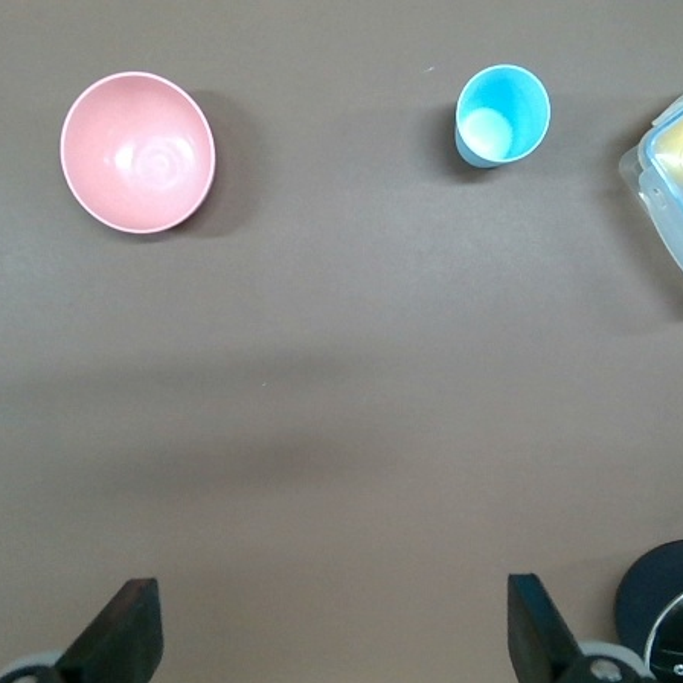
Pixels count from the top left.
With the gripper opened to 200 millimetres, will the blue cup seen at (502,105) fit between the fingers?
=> yes
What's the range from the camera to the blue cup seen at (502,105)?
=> approximately 0.541 metres
